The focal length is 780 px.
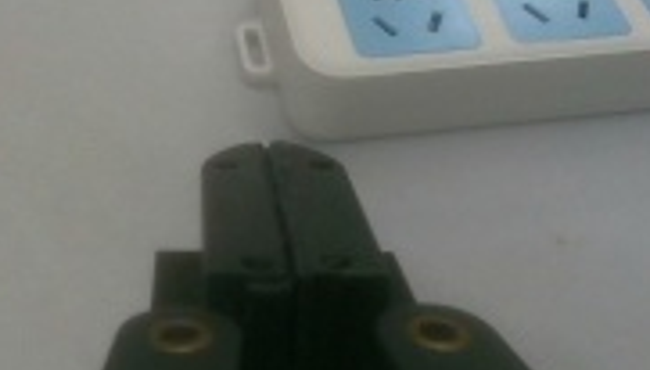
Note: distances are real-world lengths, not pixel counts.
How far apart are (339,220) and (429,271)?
0.116 metres

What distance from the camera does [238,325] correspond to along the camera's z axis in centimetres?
8.1

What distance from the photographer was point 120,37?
235 mm

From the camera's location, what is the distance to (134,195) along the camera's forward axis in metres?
0.204

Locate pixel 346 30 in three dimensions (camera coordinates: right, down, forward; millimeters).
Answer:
(5, -41, 207)

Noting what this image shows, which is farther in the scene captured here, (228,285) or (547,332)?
(547,332)

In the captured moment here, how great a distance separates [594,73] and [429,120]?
4.5 cm

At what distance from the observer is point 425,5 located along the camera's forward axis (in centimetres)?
21.6

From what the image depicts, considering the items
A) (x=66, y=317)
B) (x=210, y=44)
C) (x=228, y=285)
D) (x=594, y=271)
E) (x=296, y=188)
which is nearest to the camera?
(x=228, y=285)

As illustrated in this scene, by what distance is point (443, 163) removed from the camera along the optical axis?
0.224 metres

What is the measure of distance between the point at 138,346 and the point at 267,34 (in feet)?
0.549

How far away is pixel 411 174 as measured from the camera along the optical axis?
0.221 m

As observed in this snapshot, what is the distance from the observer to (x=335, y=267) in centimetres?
8.5

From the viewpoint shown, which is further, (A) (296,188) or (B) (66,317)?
(B) (66,317)

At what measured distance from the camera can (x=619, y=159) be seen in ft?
0.768

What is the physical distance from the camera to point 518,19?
0.218m

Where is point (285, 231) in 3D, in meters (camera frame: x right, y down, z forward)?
(-0.005, 0.005, 0.091)

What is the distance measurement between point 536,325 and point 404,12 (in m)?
0.086

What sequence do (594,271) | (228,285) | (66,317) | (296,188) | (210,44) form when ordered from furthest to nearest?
(210,44) → (594,271) → (66,317) → (296,188) → (228,285)

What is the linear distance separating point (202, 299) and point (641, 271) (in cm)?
16.0

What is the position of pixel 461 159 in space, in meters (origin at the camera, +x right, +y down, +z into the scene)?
(0.037, -0.007, 0.226)

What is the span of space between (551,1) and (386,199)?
0.071 metres
